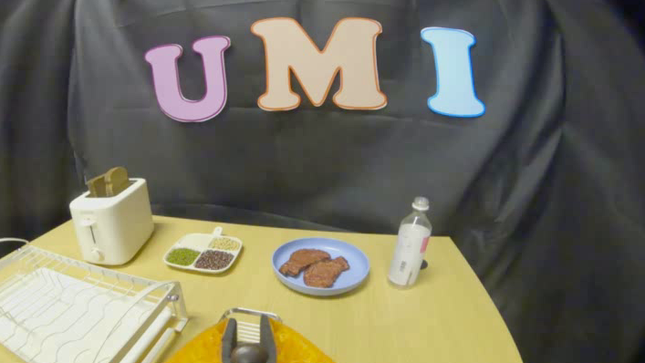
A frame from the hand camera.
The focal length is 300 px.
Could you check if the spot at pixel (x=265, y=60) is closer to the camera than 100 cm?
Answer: Yes
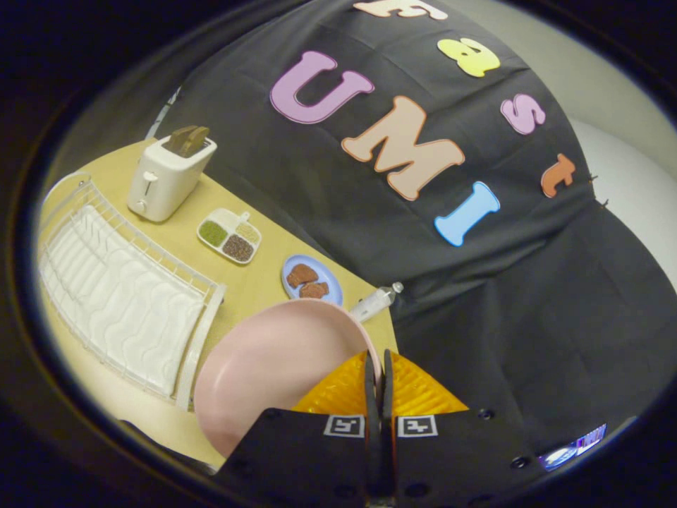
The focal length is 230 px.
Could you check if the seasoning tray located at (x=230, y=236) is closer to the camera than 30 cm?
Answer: No
